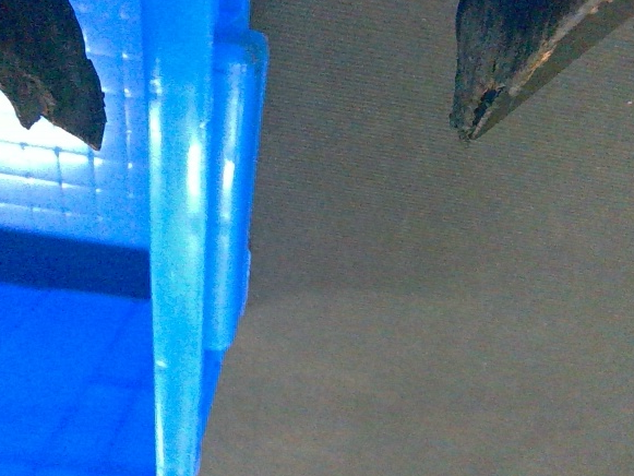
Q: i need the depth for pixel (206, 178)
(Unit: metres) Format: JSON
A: {"answer_m": 0.103}
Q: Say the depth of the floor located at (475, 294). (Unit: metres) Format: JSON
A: {"answer_m": 0.335}
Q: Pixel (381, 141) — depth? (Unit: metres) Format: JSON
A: {"answer_m": 0.272}
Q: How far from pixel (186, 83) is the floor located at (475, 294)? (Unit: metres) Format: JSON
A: {"answer_m": 0.295}
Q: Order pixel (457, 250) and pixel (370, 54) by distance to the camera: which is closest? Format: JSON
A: {"answer": "pixel (370, 54)"}
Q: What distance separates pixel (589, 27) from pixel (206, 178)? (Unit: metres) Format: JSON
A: {"answer_m": 0.079}
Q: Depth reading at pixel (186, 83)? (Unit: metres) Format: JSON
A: {"answer_m": 0.090}
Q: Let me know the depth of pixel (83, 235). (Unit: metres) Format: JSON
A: {"answer_m": 0.303}
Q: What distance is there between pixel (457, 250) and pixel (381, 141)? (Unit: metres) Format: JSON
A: {"answer_m": 0.101}
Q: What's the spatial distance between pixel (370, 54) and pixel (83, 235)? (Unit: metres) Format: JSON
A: {"answer_m": 0.225}
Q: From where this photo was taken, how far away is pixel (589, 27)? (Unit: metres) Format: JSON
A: {"answer_m": 0.067}
